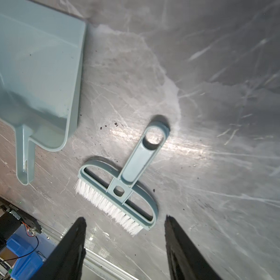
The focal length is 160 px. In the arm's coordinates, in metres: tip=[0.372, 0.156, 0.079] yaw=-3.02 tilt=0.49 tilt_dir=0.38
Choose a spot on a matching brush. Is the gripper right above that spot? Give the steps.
Matching brush: at (125, 191)
Where the gripper would land: (155, 159)
Gap right in the image ≈ -0.028 m
Gap up in the image ≈ -0.056 m
Image right, in the arm's axes = (cos(yaw), sin(yaw)) = (cos(-3.02), sin(-3.02)) = (-0.993, -0.121)
Image up, in the arm's axes = (-sin(yaw), cos(yaw)) = (0.121, -0.993)
Move = gap right × image right + gap up × image up = -0.028 × (-0.993, -0.121) + (-0.056) × (0.121, -0.993) = (0.021, 0.059) m
New position = tip + move = (0.372, 0.156) + (0.021, 0.059) = (0.393, 0.215) m
Length of the move = √(0.021² + 0.059²) = 0.063 m
Lined up (within 0.02 m)? 0.063 ≥ 0.02, so no
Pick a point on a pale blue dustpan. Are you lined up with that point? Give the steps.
Pale blue dustpan: at (28, 61)
Where the gripper would land: (155, 159)
Gap right in the image ≈ -0.134 m
Gap up in the image ≈ 0.066 m
Image right, in the arm's axes = (cos(yaw), sin(yaw)) = (cos(-3.02), sin(-3.02)) = (-0.993, -0.121)
Image up, in the arm's axes = (-sin(yaw), cos(yaw)) = (0.121, -0.993)
Move = gap right × image right + gap up × image up = -0.134 × (-0.993, -0.121) + 0.066 × (0.121, -0.993) = (0.141, -0.049) m
New position = tip + move = (0.372, 0.156) + (0.141, -0.049) = (0.513, 0.107) m
Length of the move = √(0.141² + (-0.049)²) = 0.149 m
Lined up (within 0.02 m)? 0.149 ≥ 0.02, so no
